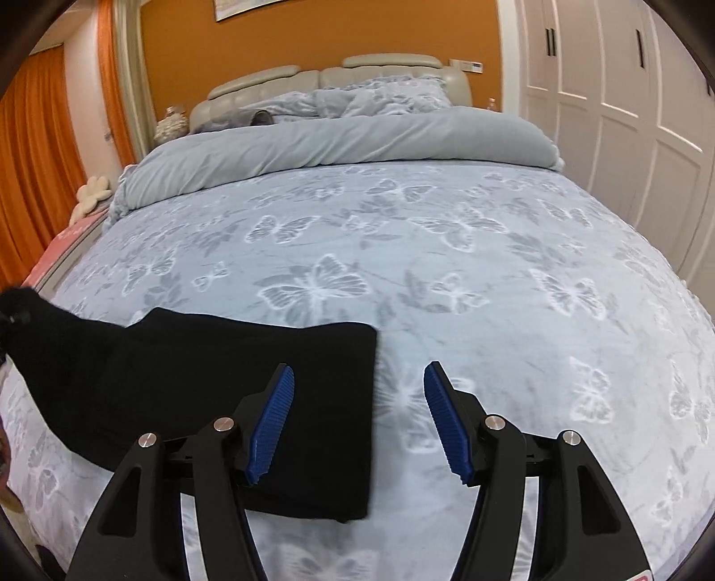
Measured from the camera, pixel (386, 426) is 209 mm away.
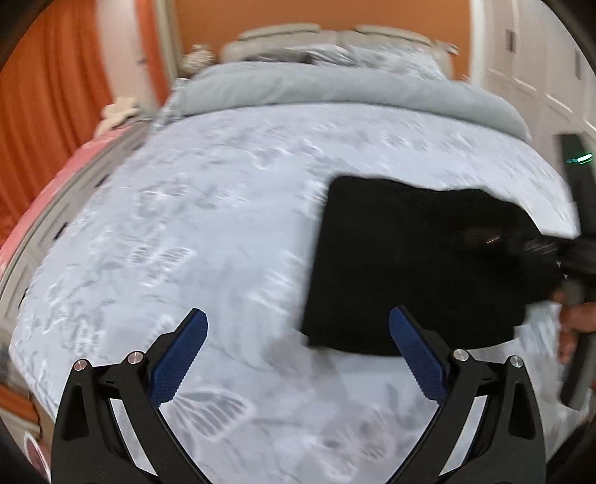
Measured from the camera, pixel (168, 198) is 379 mm away.
